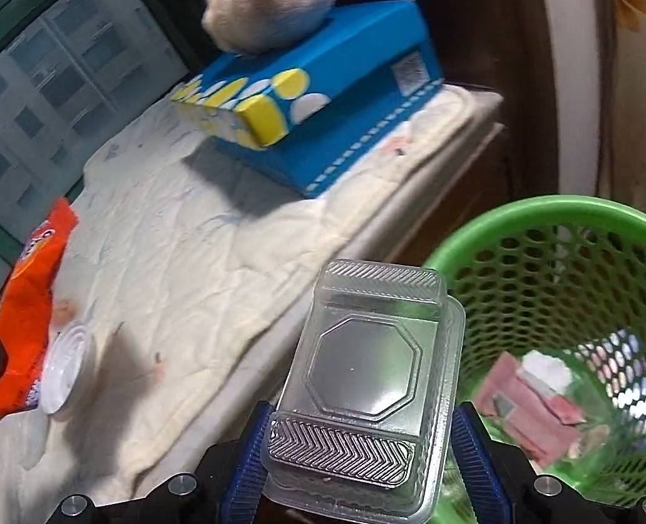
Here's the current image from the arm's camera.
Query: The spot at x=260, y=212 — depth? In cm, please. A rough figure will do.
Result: 29 cm
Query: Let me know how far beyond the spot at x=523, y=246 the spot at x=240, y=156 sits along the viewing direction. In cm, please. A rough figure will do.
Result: 7 cm
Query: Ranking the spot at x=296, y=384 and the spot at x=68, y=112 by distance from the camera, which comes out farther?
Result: the spot at x=68, y=112
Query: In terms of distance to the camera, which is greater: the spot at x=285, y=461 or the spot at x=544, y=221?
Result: the spot at x=544, y=221
